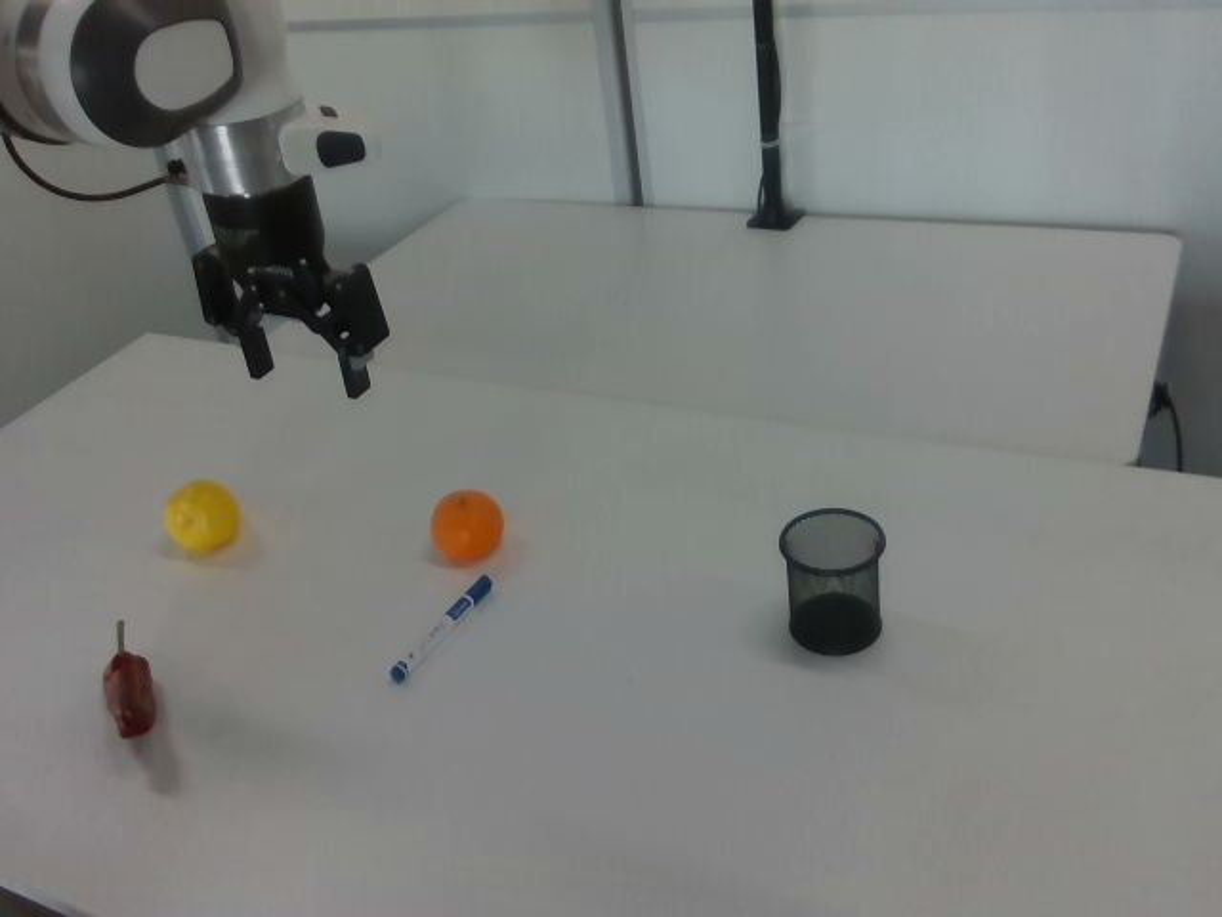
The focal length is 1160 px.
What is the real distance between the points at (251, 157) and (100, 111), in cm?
11.9
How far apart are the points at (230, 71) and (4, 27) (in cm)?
12.1
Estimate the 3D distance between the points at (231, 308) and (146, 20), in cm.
28.4
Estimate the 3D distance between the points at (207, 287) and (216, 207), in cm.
10.1
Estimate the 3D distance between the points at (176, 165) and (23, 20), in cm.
14.6
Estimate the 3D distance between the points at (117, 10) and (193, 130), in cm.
11.2
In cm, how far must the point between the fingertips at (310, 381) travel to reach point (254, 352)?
4.9
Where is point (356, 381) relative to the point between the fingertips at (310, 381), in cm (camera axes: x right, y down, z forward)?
4.3, 0.2, -3.3
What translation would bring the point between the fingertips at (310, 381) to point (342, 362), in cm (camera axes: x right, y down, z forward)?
3.5, -1.1, -4.4
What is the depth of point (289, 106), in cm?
76.1
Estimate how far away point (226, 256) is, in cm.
80.9
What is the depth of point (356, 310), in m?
0.82
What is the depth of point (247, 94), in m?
0.74
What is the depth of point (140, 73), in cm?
64.6
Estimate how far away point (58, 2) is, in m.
0.64
